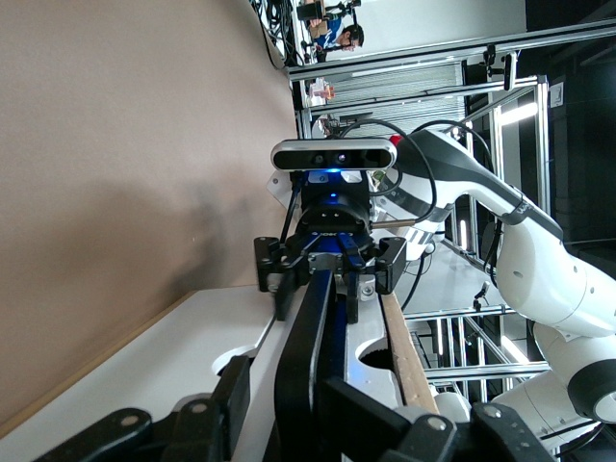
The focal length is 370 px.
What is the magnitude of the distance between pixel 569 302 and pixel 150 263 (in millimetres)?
511

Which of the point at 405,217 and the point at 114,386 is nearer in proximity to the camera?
the point at 114,386

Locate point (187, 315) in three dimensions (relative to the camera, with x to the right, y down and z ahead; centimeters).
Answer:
(-10.5, 6.8, 31.6)

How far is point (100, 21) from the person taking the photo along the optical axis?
0.293 meters

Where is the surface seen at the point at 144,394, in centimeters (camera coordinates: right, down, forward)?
(-8.9, 8.5, 19.8)

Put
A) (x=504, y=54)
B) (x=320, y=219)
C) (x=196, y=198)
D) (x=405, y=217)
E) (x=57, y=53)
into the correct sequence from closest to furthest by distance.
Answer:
(x=57, y=53) → (x=320, y=219) → (x=196, y=198) → (x=405, y=217) → (x=504, y=54)

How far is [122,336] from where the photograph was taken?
0.280 metres

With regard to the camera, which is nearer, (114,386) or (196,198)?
(114,386)

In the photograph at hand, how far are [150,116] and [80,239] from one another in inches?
6.12

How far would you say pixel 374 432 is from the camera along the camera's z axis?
0.106 m

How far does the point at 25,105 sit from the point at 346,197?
239mm

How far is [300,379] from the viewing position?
0.435ft

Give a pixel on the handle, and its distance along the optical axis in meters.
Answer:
[318,307], 0.188 meters

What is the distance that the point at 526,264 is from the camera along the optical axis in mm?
492

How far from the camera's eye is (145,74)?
0.352 meters

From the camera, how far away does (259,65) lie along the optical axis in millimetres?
849

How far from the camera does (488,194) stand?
48.1 cm

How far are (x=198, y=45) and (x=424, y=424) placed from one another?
0.525m
